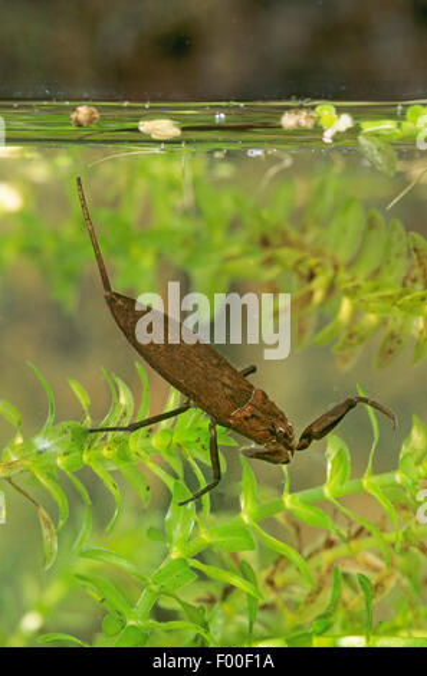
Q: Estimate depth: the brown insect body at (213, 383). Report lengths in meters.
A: around 0.081 meters
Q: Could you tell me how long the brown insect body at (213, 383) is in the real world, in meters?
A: around 0.026 meters
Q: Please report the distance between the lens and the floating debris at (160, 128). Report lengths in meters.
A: around 0.100 meters
